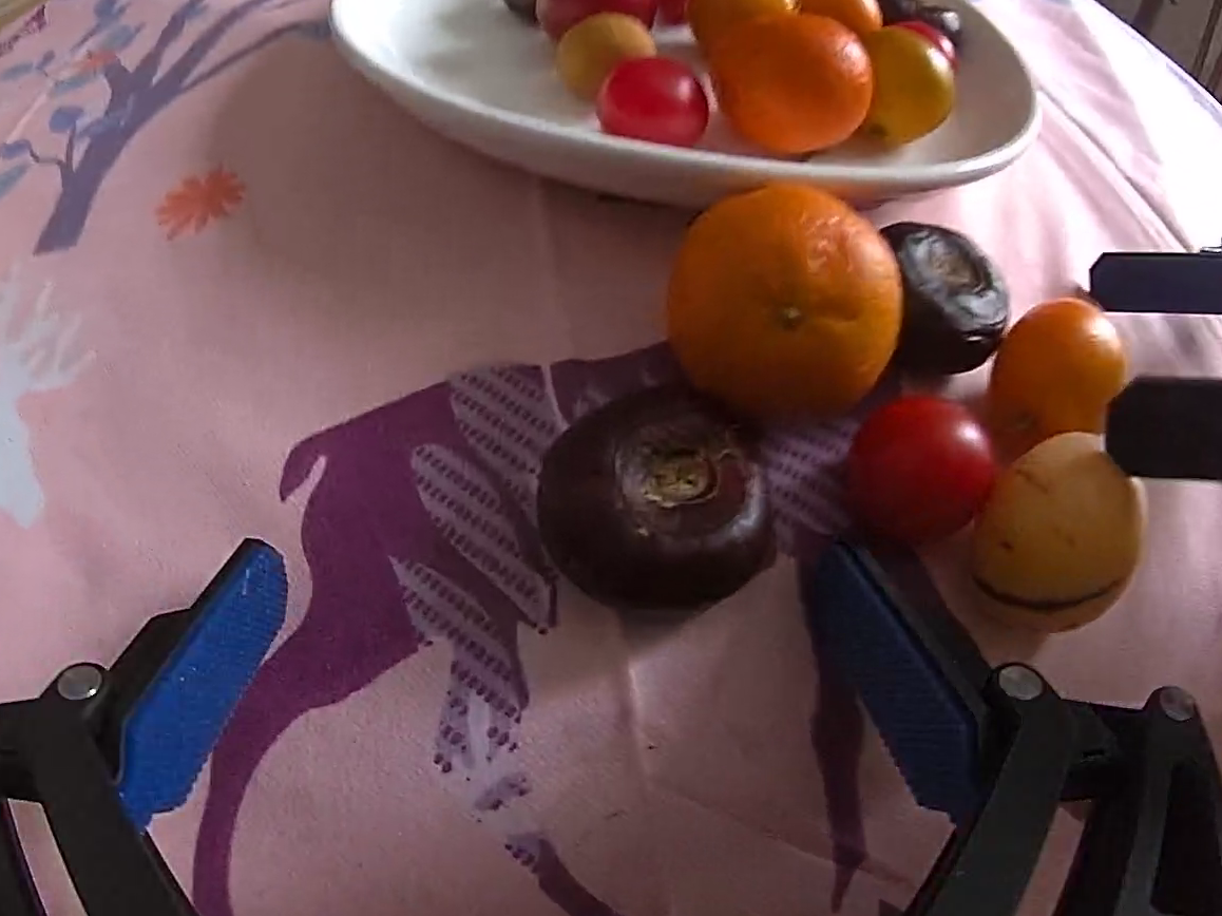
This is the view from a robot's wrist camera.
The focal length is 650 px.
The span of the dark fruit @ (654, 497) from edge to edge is 1.5 in.
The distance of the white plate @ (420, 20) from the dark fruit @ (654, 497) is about 7.8 in.
